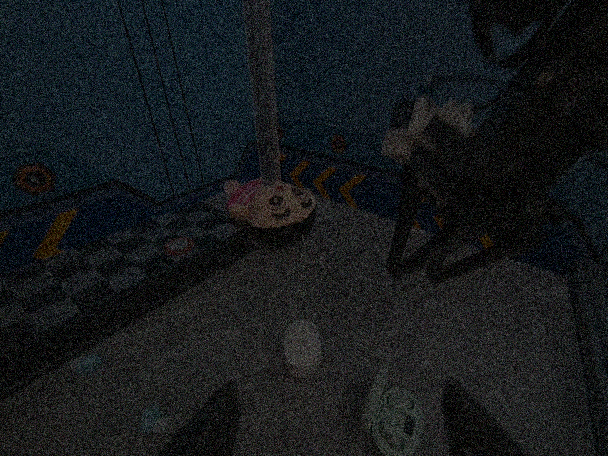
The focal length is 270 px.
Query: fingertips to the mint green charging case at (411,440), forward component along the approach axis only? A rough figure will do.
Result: ~73 mm
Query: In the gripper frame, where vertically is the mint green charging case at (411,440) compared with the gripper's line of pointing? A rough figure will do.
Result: 158 mm down
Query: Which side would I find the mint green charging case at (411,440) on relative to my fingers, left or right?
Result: Right
